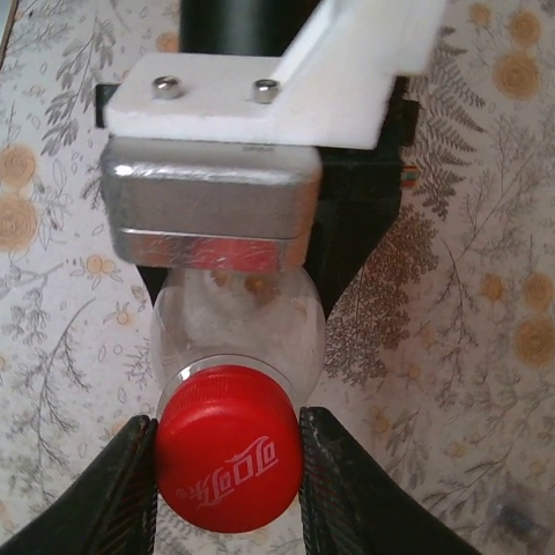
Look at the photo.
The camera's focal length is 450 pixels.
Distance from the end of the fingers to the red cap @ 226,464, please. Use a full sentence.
The gap between the jaw tips and the red cap @ 226,464 is about 0.9 centimeters.
